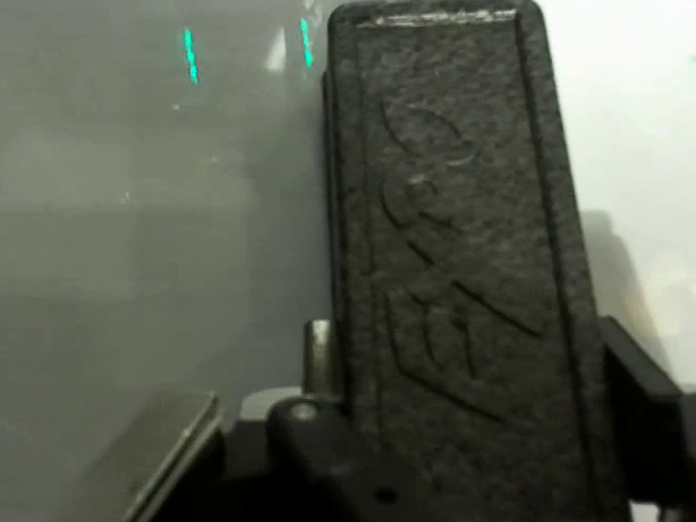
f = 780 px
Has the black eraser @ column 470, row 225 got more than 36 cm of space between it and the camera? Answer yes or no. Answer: No
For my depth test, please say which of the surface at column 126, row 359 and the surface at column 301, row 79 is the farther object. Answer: The surface at column 301, row 79
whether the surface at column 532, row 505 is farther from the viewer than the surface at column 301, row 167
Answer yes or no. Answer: No
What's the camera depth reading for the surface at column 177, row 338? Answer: Approx. 18.2 cm
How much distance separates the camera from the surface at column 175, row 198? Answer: Approx. 19.4 cm
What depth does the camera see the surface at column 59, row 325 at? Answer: Approx. 18.1 cm
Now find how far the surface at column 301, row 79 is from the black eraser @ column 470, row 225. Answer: Approx. 7.4 cm
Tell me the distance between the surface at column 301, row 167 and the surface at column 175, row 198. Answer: Approx. 3.3 cm
